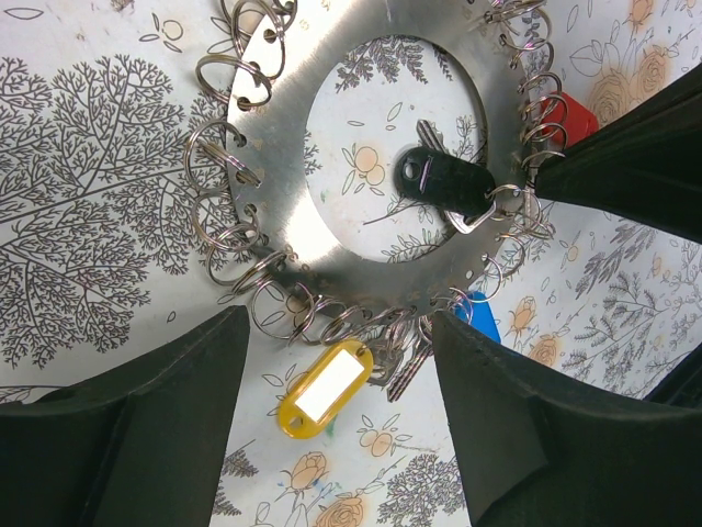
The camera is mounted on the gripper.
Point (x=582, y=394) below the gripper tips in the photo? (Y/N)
Y
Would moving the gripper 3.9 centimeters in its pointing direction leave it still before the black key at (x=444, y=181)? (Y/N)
Y
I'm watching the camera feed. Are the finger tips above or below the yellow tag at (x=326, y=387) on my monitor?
above
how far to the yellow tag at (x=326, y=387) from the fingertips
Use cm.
4.4
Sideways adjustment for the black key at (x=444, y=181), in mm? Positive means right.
+43
